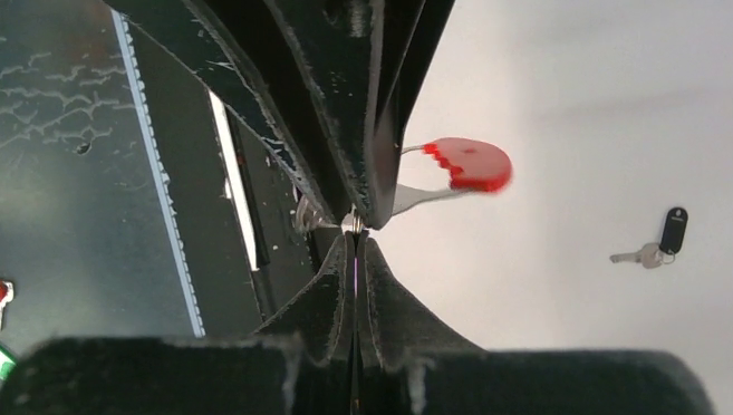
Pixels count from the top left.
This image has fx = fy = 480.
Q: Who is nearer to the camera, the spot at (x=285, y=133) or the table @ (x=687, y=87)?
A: the spot at (x=285, y=133)
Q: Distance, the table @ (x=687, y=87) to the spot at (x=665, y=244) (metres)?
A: ~0.156 metres
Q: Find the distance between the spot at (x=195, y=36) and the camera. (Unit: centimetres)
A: Somewhere near 8.6 centimetres.
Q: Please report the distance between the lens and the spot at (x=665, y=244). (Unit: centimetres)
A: It's roughly 48.2 centimetres from the lens.
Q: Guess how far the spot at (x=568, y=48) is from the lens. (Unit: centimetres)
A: That's 45.3 centimetres.
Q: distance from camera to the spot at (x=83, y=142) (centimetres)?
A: That's 44.1 centimetres.
